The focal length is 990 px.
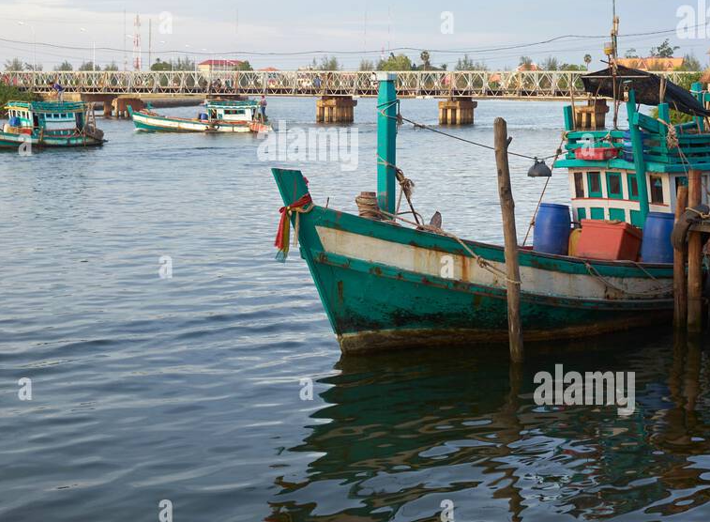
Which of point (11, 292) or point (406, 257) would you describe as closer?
point (406, 257)

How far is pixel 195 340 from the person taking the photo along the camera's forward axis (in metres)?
18.4

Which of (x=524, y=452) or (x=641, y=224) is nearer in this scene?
(x=524, y=452)

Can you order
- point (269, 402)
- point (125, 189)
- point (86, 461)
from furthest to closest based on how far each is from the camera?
point (125, 189) > point (269, 402) > point (86, 461)

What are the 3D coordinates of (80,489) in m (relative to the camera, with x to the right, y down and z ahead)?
(-3.17, 2.63, 11.46)

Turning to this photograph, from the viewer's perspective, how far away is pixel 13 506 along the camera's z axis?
1091cm

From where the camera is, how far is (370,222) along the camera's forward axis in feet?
53.3

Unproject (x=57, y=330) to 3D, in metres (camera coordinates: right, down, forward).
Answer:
(-5.67, 1.33, 18.69)

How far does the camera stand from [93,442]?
13.0 m

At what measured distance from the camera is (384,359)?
1732 cm

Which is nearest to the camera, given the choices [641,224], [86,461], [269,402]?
[86,461]

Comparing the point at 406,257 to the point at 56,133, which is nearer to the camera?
the point at 406,257

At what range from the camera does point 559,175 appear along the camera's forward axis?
60131 millimetres

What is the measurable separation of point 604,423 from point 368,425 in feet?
11.1

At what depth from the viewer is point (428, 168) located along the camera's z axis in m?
65.5

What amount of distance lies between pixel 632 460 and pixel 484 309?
4.92m

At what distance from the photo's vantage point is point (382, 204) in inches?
697

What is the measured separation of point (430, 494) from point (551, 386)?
505cm

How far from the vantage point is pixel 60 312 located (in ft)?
66.4

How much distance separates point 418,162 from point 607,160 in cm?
5179

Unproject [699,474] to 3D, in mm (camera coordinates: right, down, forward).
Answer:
(4229, 2612, 12596)

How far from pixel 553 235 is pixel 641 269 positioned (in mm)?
1735

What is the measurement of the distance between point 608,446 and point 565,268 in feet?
16.5
